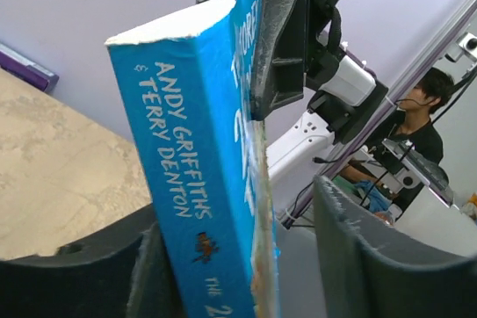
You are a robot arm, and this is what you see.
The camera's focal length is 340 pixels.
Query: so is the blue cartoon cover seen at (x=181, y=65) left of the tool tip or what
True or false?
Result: True.
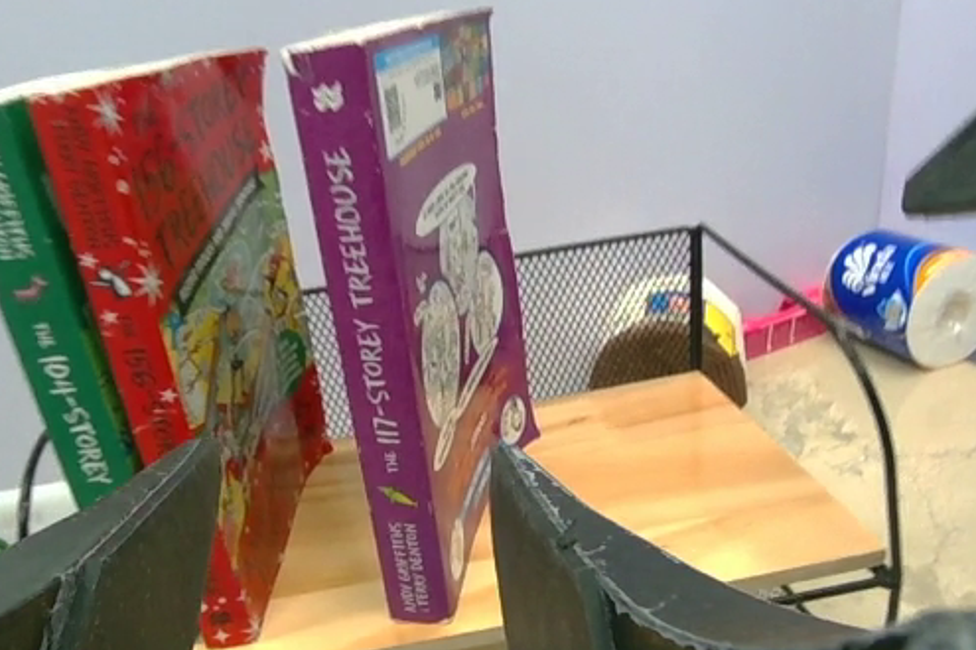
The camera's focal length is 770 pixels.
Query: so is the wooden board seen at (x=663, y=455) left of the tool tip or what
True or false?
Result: False.
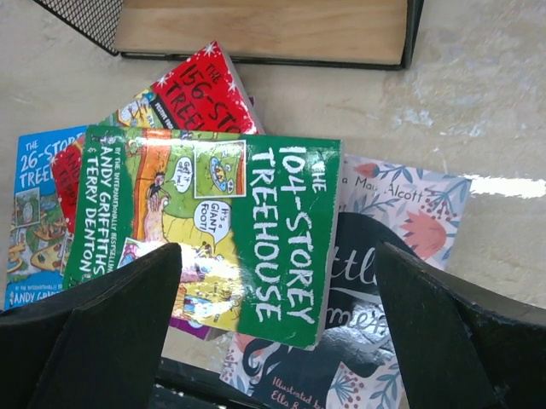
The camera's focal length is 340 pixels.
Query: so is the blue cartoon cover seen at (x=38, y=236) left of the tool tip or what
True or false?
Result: True.
